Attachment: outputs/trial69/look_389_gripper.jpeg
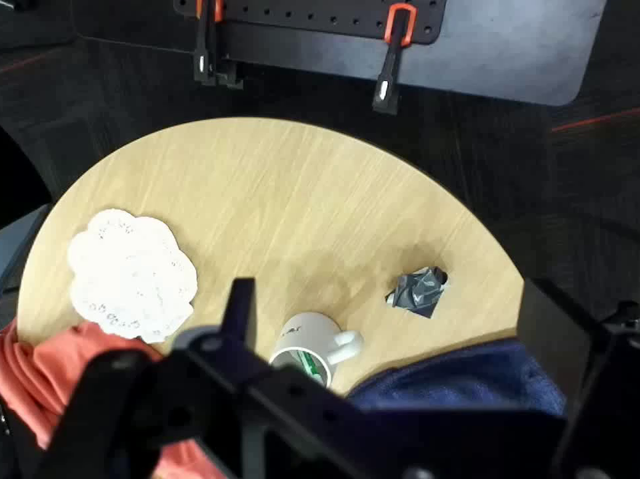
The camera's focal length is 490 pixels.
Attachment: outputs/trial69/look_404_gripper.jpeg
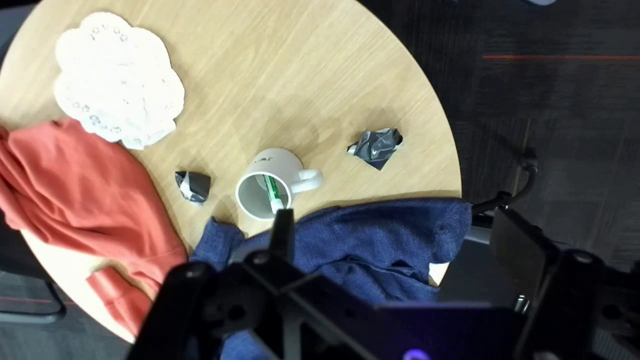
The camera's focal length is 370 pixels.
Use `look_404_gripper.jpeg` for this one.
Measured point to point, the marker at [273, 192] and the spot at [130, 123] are 0.290 meters apart.
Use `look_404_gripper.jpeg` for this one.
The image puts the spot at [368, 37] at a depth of 0.563 meters.
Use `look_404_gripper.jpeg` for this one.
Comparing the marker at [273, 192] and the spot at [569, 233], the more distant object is the spot at [569, 233].
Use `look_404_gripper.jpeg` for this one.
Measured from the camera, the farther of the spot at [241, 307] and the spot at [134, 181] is the spot at [134, 181].
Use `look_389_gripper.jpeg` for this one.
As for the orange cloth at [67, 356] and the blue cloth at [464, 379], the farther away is the orange cloth.
